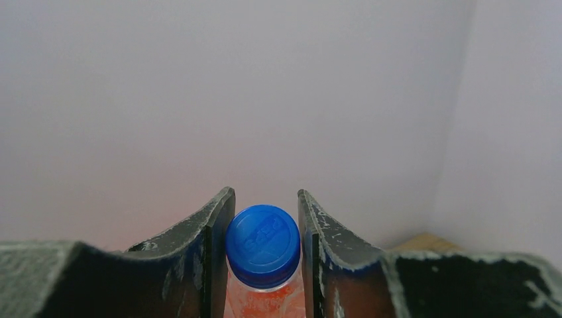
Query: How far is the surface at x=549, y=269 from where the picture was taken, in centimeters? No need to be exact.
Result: 3 cm
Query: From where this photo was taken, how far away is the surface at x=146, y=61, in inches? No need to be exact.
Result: 15 in
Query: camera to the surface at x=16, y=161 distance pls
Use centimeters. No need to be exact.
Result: 35 cm
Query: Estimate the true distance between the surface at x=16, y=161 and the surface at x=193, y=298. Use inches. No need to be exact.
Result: 16 in
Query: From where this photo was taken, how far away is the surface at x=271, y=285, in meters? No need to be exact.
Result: 0.11 m
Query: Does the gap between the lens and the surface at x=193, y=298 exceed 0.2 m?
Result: No
